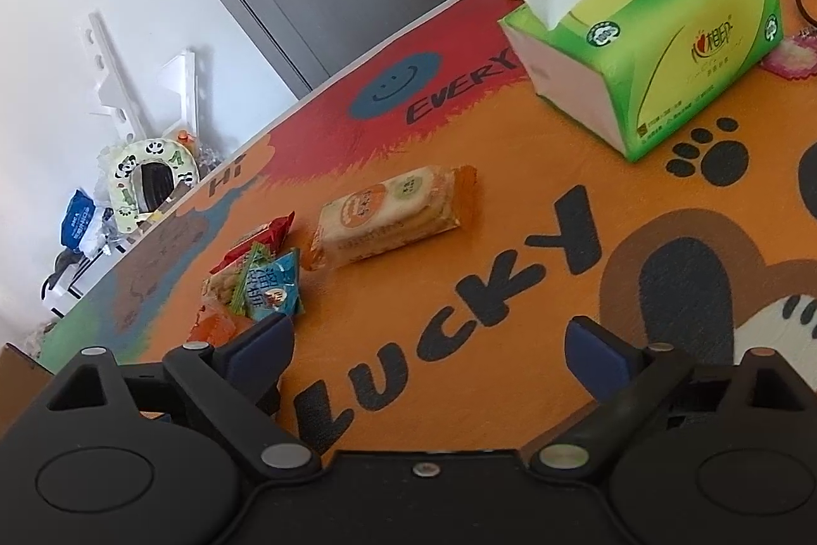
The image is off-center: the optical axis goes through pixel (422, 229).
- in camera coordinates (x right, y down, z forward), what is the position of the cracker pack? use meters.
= (-0.018, 0.004, 0.237)
